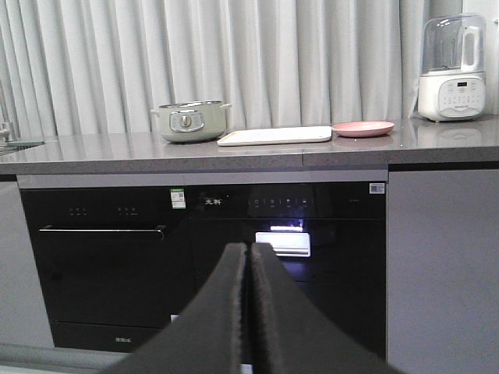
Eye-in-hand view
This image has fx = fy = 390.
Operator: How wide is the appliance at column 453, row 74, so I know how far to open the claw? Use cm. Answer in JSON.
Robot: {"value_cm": 21}
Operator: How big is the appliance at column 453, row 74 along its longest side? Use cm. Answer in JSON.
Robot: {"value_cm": 37}
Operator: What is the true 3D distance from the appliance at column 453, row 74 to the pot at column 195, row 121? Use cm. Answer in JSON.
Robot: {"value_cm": 92}
